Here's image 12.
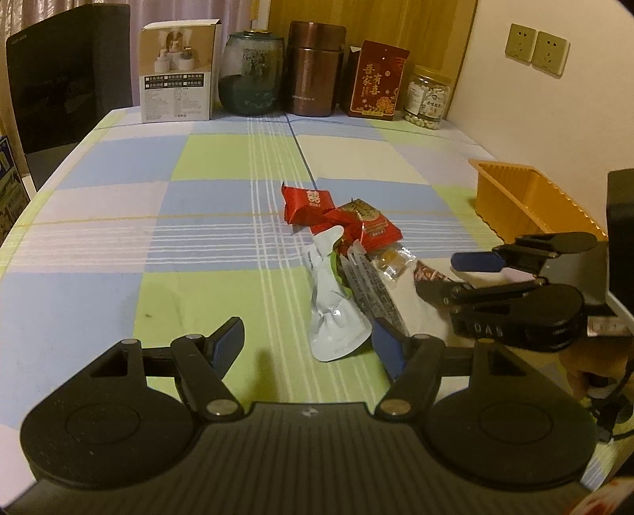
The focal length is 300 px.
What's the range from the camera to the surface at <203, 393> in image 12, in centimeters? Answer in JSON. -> {"result_cm": 7}
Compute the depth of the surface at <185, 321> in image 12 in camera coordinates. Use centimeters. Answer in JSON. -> {"result_cm": 20}
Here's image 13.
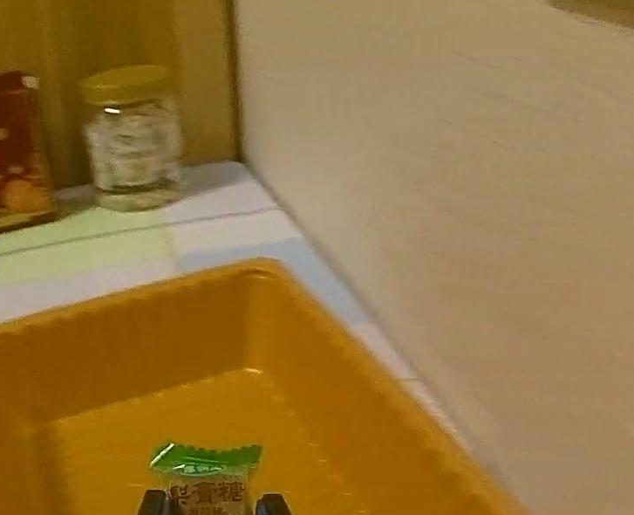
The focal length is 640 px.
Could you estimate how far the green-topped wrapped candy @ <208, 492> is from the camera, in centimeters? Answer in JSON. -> {"result_cm": 14}
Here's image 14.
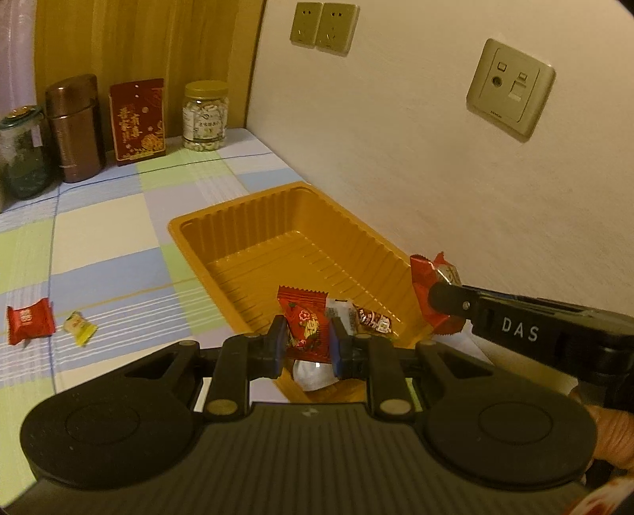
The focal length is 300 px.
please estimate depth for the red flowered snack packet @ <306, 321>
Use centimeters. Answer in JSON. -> {"result_cm": 15}
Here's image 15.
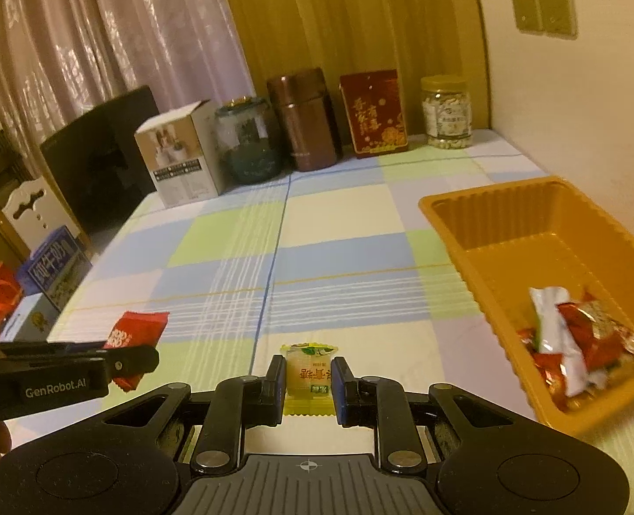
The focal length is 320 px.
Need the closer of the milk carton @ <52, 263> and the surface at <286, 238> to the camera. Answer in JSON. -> {"result": "surface at <286, 238>"}
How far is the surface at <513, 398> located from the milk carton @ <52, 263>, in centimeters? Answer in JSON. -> {"result_cm": 109}
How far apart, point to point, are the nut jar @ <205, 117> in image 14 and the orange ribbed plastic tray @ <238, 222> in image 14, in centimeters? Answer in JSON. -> {"result_cm": 30}
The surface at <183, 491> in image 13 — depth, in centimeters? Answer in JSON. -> {"result_cm": 14}
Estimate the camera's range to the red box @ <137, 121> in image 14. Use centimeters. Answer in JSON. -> {"result_cm": 45}
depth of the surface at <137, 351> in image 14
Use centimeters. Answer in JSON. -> {"result_cm": 25}
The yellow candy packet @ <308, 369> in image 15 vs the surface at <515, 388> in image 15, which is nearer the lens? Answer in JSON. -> {"result": "yellow candy packet @ <308, 369> in image 15"}
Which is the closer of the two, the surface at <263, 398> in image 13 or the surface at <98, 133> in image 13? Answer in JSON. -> {"result": "surface at <263, 398> in image 13"}
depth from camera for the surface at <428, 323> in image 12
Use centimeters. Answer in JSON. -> {"result_cm": 22}
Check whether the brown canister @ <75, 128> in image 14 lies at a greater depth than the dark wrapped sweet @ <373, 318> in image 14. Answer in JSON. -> {"result": true}
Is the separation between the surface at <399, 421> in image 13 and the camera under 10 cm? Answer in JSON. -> {"result": false}
